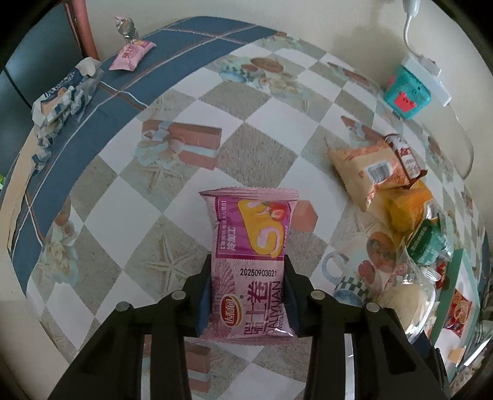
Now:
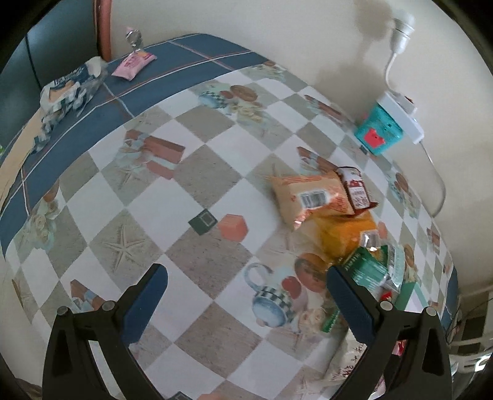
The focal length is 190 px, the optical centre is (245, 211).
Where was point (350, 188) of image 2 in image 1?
[402, 157]
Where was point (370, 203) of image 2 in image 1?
[420, 171]
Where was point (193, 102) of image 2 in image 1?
[215, 79]
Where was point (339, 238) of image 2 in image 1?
[409, 213]
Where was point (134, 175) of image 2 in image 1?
[165, 171]
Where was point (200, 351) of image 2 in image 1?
[281, 363]
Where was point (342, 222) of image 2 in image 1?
[405, 195]
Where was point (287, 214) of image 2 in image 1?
[356, 192]
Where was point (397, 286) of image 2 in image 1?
[450, 255]
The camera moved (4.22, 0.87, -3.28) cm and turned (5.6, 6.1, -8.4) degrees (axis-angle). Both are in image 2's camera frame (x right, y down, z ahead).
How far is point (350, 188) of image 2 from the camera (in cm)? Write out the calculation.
Match in image 1: (402, 157)
Lens distortion: too large to triangulate
Depth ≈ 22.7 cm
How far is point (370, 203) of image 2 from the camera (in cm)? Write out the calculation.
Match in image 1: (420, 171)
Lens distortion: too large to triangulate
Depth ≈ 22.8 cm
